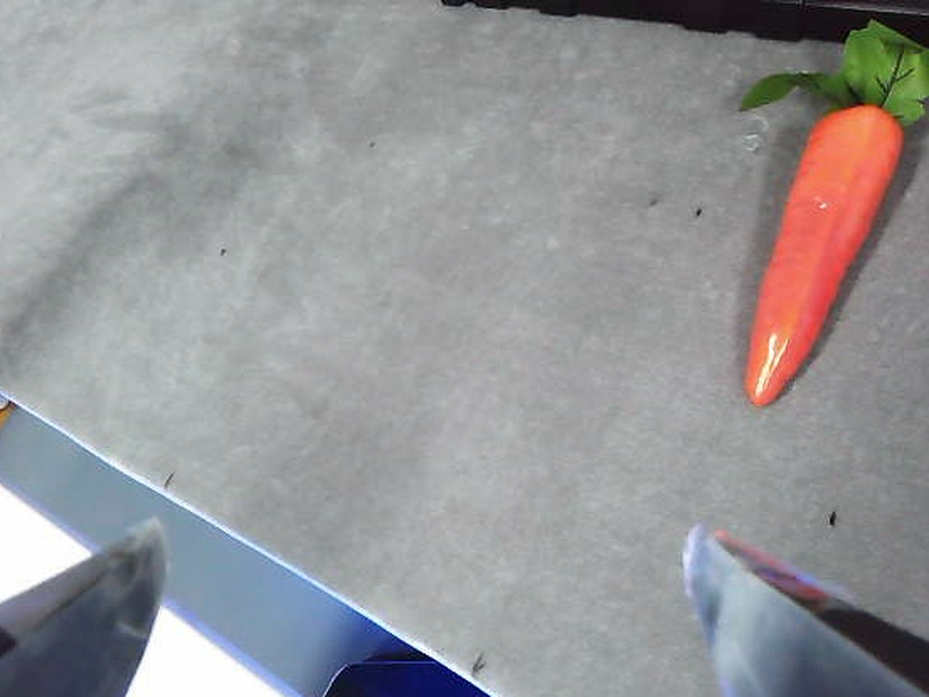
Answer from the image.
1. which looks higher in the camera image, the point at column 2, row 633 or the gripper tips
the gripper tips
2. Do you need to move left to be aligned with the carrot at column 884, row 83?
no
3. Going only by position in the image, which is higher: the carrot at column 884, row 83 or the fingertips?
the carrot at column 884, row 83
